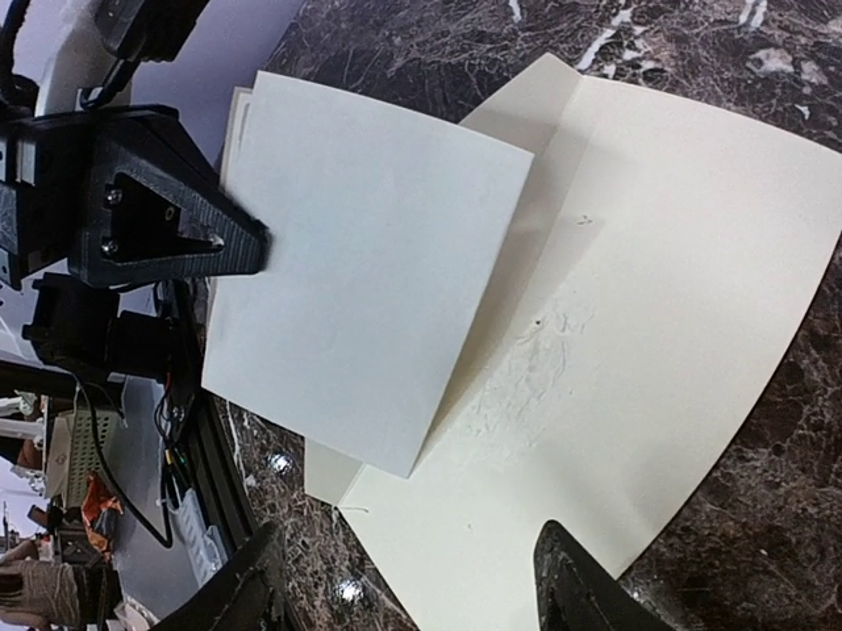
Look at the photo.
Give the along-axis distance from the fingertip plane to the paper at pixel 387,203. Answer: 3 in
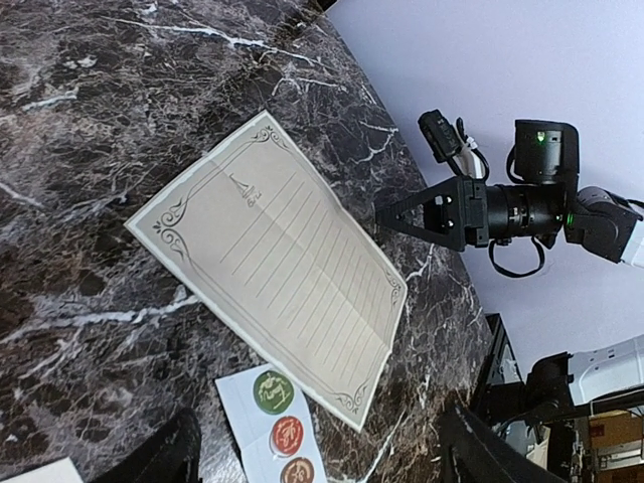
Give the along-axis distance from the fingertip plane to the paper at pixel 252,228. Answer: 7 in
